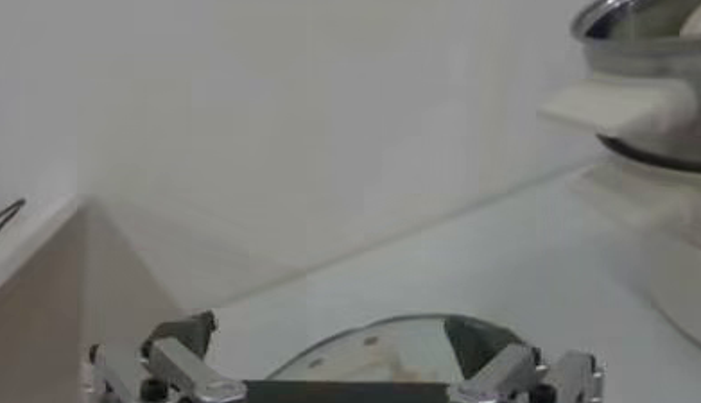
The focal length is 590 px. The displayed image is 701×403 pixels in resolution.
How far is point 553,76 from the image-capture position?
682 mm

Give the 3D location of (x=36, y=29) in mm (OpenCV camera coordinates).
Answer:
(-346, -190, 619)

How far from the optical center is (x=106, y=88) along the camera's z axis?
645 millimetres

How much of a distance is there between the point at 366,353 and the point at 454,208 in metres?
0.259

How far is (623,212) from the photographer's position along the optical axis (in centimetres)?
34.3

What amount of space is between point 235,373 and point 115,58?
0.365 metres

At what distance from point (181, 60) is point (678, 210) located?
0.508m

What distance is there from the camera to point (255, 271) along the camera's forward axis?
0.728 meters

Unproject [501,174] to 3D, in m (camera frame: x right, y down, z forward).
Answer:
(0.177, -0.032, 0.714)

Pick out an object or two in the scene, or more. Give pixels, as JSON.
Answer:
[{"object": "cover", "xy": [361, 353]}]

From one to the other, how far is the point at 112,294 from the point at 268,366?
26.9 centimetres

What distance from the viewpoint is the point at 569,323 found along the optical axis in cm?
47.8

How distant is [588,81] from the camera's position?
0.354m

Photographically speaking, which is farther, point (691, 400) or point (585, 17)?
point (585, 17)

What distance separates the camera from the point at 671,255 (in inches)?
15.10

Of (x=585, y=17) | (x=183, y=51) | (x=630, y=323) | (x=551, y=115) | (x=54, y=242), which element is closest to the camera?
(x=551, y=115)

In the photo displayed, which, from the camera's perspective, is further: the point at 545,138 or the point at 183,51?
the point at 545,138

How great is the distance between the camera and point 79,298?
0.722m
